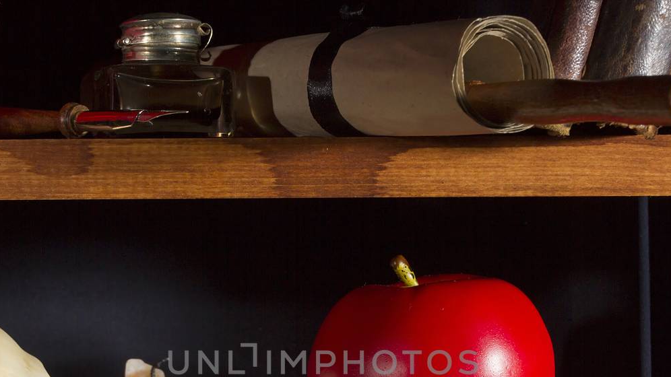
(1) Work out how far the inkwell metal lid located at (164, 37) is from the camera's viewpoint.
Solution: Its depth is about 22.1 inches.
(2) Say the depth of the rolled paper scroll located at (383, 77).
Solution: Maybe 20.7 inches.
(3) depth of point (79, 217)
Solution: 26.1 inches or so.
(4) Which is the closer of the two, point (397, 326) or point (10, 74)?
Solution: Point (397, 326) sits closer.
(5) What distance separates point (365, 373) from the camera?
Solution: Roughly 21.6 inches.
(6) Between the inkwell metal lid located at (164, 37) and the rolled paper scroll located at (383, 77), how far is it?
Solution: The distance is about 3.3 inches.
(7) Estimate the distance that separates point (397, 326) and point (365, 373).
Solution: Roughly 0.8 inches in a straight line.
